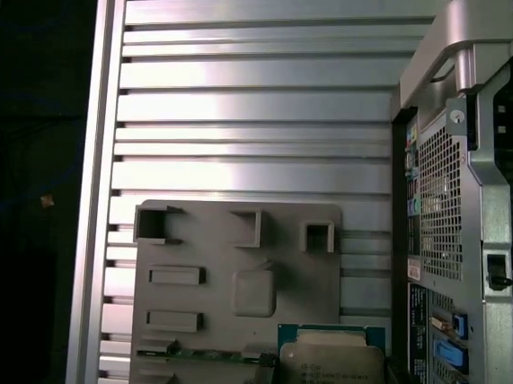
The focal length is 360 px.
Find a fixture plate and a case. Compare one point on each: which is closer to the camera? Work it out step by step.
Fixture plate: at (215, 253), depth ≈ 37.0 cm
Case: at (455, 208), depth ≈ 23.2 cm
Comparison: 23.2 < 37.0
Closer: case
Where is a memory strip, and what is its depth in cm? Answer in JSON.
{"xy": [209, 353], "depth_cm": 35.8}
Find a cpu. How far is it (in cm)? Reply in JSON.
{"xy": [331, 379], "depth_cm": 14.1}
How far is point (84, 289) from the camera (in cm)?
37.6
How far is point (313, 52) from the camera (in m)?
0.38
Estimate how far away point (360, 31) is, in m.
0.38
